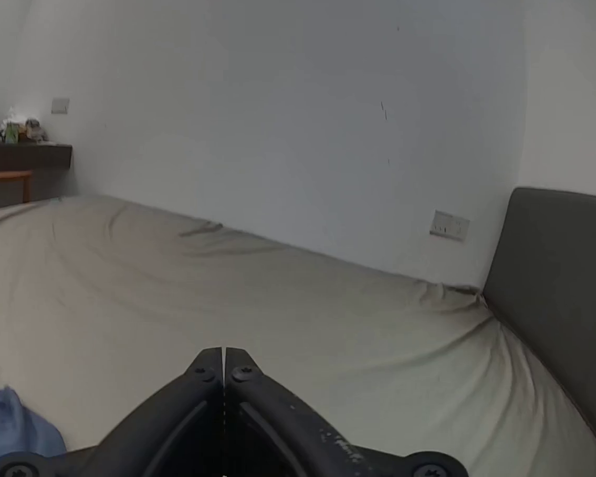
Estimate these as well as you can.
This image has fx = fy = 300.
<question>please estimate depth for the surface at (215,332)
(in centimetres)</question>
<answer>about 55.1 centimetres</answer>
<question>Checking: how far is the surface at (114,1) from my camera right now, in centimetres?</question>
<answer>about 112.2 centimetres</answer>
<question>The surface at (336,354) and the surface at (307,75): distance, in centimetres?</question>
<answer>about 107.6 centimetres</answer>
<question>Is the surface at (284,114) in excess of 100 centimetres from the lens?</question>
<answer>yes</answer>
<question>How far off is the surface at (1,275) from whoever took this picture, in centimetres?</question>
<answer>about 43.2 centimetres</answer>
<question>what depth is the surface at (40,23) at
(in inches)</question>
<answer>about 46.2 inches</answer>
